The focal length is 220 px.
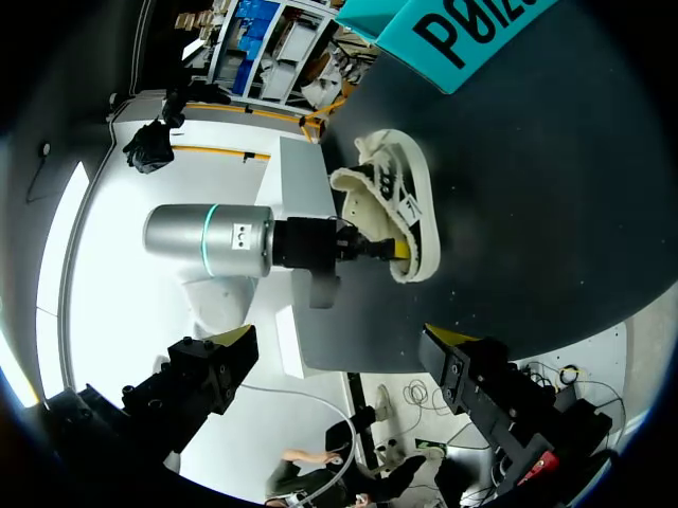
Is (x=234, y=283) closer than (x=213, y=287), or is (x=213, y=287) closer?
(x=213, y=287)

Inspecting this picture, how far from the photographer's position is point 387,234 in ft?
1.05

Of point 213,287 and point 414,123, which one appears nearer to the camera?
point 213,287

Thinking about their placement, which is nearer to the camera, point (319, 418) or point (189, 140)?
point (319, 418)

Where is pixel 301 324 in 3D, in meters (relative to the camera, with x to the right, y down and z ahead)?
(-0.139, 0.255, 0.748)

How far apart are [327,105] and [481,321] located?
8.687ft

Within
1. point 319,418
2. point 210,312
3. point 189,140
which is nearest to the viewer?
point 210,312

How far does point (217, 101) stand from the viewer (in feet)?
4.80

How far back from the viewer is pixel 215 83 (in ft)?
5.35

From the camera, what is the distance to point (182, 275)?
24.9 centimetres

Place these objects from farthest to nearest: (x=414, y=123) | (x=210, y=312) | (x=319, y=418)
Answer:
(x=319, y=418), (x=414, y=123), (x=210, y=312)

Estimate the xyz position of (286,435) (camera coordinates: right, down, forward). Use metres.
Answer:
(-0.412, 1.398, 1.231)

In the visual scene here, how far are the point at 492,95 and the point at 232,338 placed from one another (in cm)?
38.0

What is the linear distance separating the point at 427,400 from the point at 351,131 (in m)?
1.39

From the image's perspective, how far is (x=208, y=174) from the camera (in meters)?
1.64

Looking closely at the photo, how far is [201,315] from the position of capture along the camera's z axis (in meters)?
0.26

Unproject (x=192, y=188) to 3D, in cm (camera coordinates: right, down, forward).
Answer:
(-125.2, -52.9, 153.0)

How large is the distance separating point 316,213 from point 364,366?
369 mm

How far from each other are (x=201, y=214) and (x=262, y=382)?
5.008 ft

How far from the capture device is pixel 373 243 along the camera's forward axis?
30.4cm

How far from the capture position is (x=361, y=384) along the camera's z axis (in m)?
1.59

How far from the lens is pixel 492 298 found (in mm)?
222

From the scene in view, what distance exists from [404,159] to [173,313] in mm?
1638
